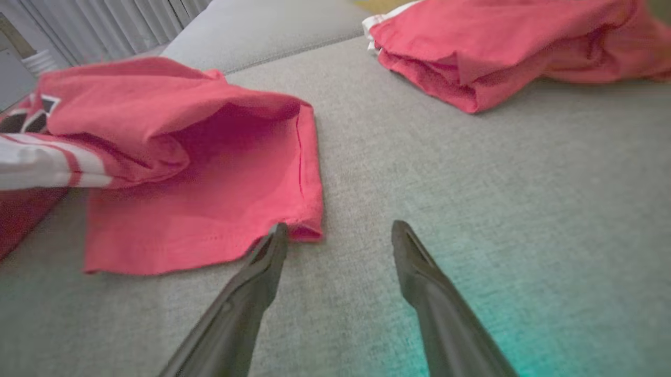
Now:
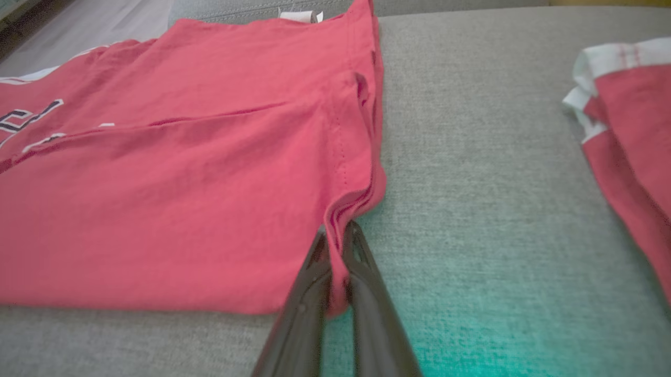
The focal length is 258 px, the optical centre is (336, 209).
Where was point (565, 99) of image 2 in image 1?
[368, 48]
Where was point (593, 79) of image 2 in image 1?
[369, 32]
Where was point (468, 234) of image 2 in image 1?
[330, 94]
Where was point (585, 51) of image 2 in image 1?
[362, 23]
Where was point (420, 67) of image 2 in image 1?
[302, 61]
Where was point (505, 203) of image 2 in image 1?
[345, 83]
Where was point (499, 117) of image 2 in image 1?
[341, 63]
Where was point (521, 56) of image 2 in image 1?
[352, 46]
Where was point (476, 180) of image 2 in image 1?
[332, 81]
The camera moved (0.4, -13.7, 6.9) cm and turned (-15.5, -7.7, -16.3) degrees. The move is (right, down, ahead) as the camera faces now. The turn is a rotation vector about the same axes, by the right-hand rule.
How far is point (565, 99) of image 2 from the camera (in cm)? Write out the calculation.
Same point in image 1: (368, 48)
Lens distortion: too large to triangulate
Depth by eye ≈ 11.2 cm
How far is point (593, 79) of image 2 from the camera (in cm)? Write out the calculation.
Same point in image 1: (369, 32)
Lens distortion: too large to triangulate
Depth by eye ≈ 9.6 cm
